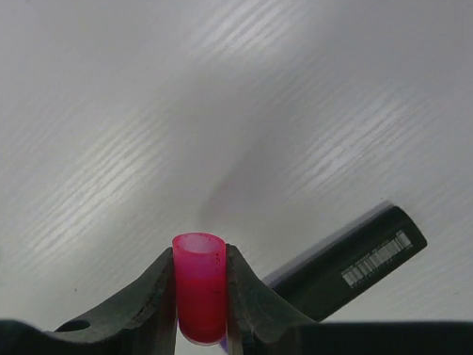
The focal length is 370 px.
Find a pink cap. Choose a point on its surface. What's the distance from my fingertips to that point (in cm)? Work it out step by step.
Where the fingertips would meet: at (202, 256), depth ~ 14.9 cm
Pink cap: at (199, 284), depth ~ 12.2 cm
Ahead = object depth - fingertip depth = 12.2 - 14.9 = -2.7 cm
Right of the fingertips ~ 0.0 cm
Down from the fingertips ~ 0.6 cm
Total distance = sqrt(ahead**2 + right**2 + down**2) = sqrt((-2.7)**2 + 0.0**2 + 0.6**2) = 2.8 cm
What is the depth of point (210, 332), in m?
0.123
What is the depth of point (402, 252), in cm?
16.1
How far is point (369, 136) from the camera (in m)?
0.160
